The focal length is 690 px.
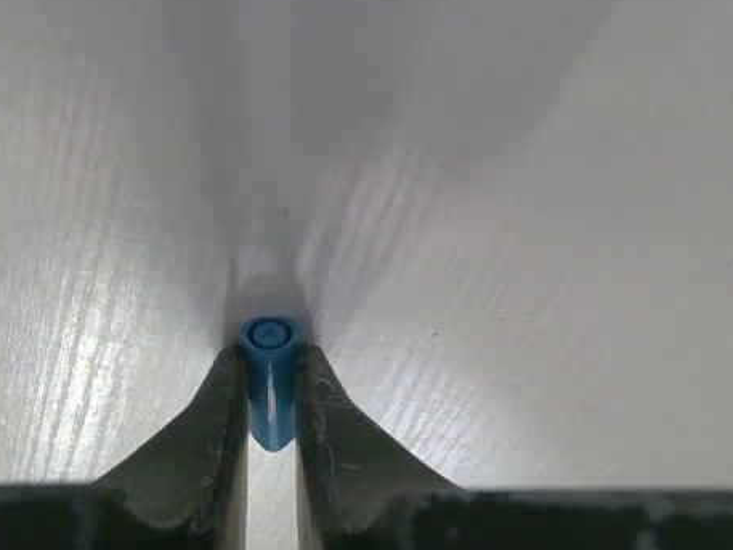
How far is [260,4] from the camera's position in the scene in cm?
9.9

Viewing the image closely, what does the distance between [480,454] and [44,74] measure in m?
0.138

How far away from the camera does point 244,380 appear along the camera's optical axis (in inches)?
4.58

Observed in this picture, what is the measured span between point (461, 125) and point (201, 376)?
0.250 ft

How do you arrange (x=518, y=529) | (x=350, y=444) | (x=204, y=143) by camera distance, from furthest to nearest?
(x=204, y=143) > (x=350, y=444) > (x=518, y=529)

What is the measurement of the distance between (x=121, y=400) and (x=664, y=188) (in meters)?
0.119

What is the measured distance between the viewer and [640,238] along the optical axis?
0.142 meters

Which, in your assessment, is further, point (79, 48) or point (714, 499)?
point (79, 48)

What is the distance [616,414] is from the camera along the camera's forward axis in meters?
0.180

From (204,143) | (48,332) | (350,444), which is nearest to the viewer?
(350,444)

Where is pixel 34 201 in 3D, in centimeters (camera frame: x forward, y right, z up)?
(11.3, -5.8, 1.3)

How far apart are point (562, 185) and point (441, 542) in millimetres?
106

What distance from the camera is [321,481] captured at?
77mm

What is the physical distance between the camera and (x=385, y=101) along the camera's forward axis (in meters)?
0.113

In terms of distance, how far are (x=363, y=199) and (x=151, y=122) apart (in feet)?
0.130

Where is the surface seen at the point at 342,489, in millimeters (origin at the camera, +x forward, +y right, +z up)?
(75, -3, -23)

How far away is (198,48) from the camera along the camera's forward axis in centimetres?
10.2

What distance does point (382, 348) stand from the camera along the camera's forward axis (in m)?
0.151

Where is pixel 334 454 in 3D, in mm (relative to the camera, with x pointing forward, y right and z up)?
(86, -4, -22)

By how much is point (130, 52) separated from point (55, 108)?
0.62 inches

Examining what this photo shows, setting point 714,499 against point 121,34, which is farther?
point 121,34

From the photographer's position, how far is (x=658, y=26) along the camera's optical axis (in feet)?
0.370

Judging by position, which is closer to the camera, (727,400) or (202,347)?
(202,347)
